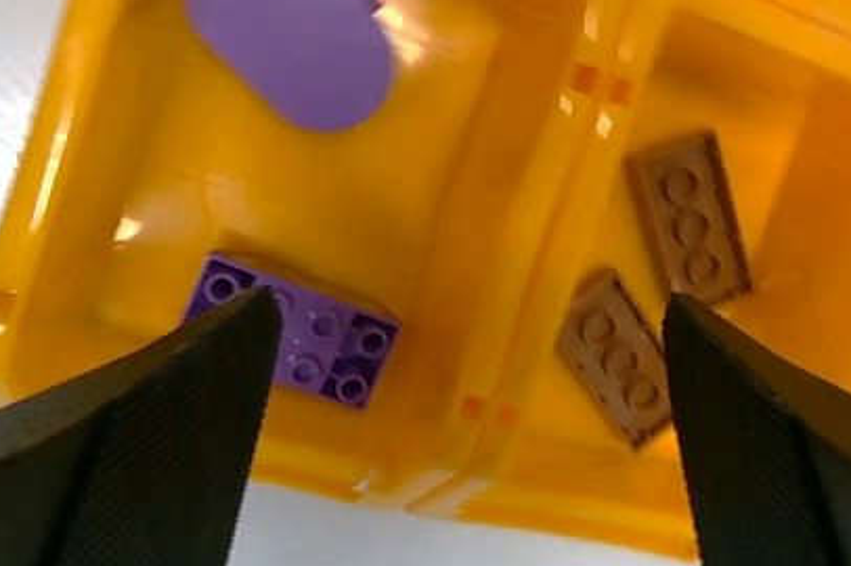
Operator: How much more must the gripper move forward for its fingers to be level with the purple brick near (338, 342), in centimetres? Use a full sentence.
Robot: Ignoring sideways offset, the purple brick near (338, 342) is ahead of the fingertips along the approach axis by 4.7 centimetres.
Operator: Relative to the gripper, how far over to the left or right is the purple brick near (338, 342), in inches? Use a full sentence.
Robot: Measured sideways from the fingers, the position of the purple brick near (338, 342) is 1.8 inches to the left.
